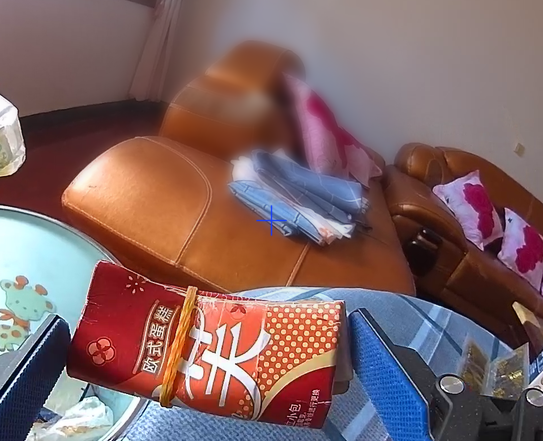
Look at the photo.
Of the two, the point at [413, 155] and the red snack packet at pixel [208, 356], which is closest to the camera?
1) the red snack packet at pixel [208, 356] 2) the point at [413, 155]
1)

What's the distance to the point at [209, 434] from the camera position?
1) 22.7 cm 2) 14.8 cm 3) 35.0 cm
2)

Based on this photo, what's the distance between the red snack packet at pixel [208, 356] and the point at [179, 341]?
1.1 cm.

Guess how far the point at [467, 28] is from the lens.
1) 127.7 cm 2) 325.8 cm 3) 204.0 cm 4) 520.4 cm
3)

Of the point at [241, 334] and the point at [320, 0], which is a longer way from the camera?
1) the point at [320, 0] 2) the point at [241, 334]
1)

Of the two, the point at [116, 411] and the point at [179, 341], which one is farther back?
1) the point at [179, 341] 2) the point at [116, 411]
2)

